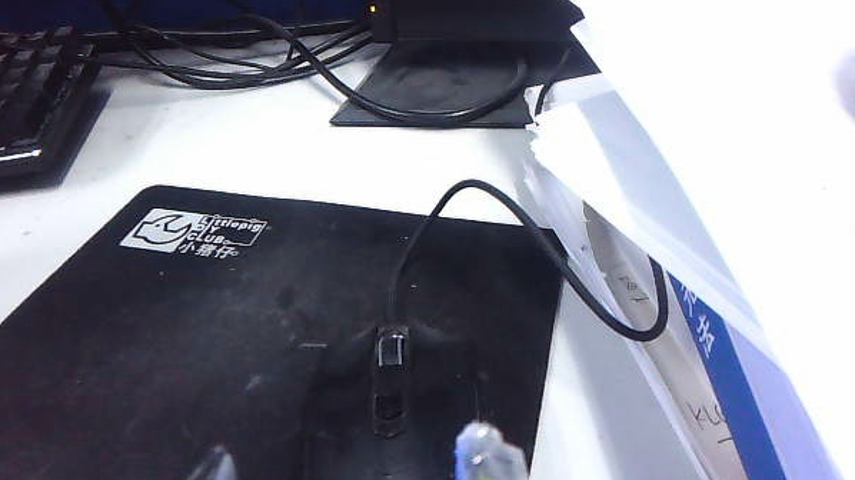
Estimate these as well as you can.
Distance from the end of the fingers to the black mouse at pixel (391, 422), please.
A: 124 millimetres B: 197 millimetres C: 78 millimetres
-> A
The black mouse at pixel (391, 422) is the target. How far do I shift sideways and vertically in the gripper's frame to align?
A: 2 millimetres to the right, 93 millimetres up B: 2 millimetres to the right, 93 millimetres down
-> B
